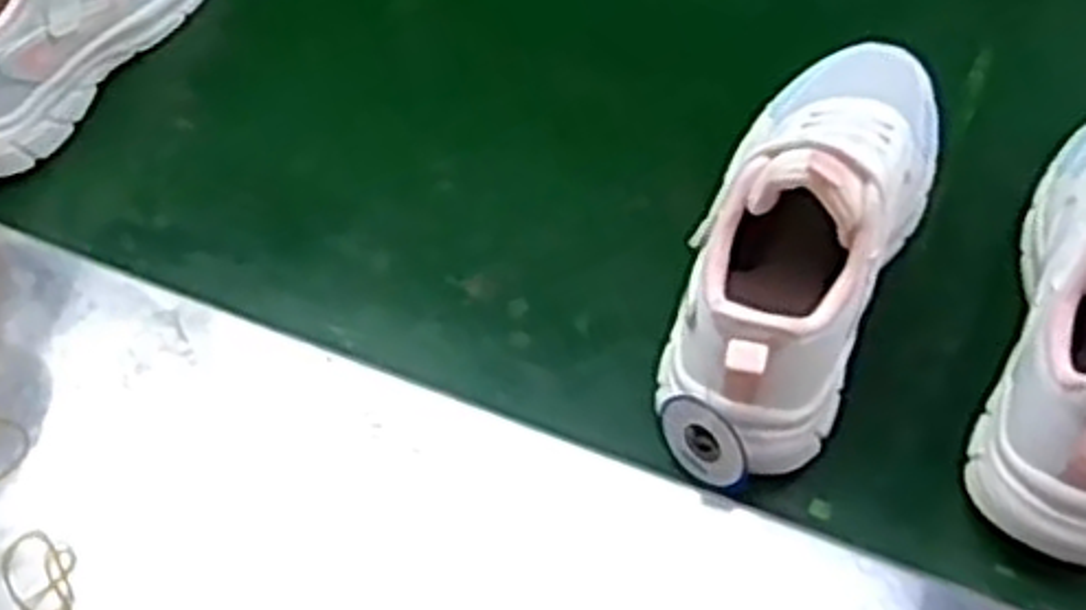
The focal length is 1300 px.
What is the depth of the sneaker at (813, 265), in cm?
62.8
